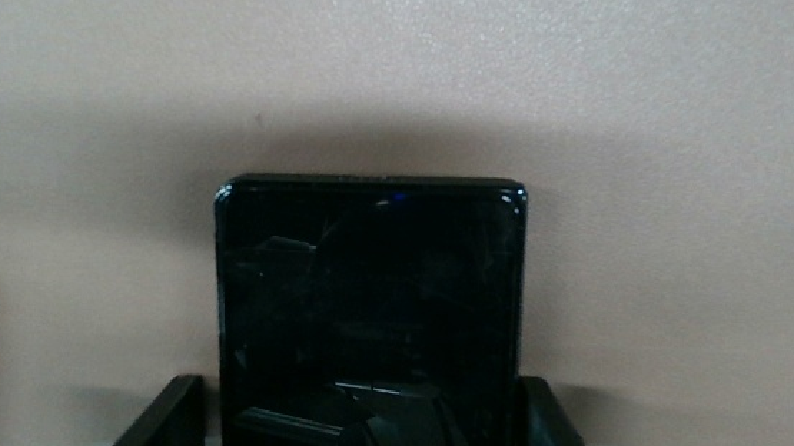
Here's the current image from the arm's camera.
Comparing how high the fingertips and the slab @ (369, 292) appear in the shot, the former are lower.
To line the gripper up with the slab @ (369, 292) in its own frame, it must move 0.04 metres up.
